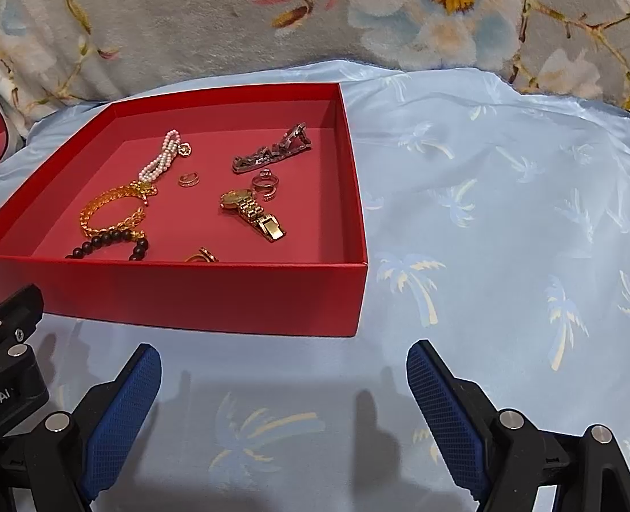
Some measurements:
How far back from the lens is the point at (16,177)? Round it.
Answer: about 30 cm
Say how far the point at (241,23) is from the red tray @ (191,288). Round it.
Answer: about 37 cm
Which is further off, the point at (504,208) or the red tray @ (191,288)?
Answer: the point at (504,208)
depth check: the point at (241,23) beyond the point at (216,179)? Return a boolean.
Answer: true
Tell me the distance from the viewpoint to the point at (299,249). Round it.
Answer: about 22 cm
nearer the camera? the point at (438,341) or the point at (369,282)
Answer: the point at (438,341)
